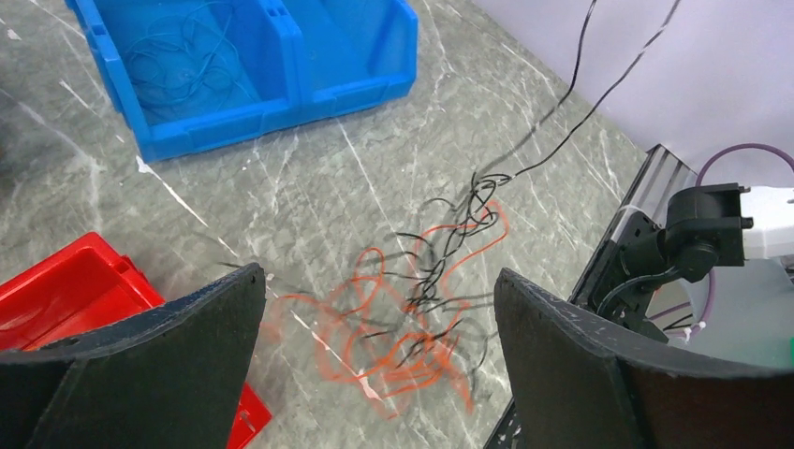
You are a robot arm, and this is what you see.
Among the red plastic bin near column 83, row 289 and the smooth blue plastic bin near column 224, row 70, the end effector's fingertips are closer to the red plastic bin.
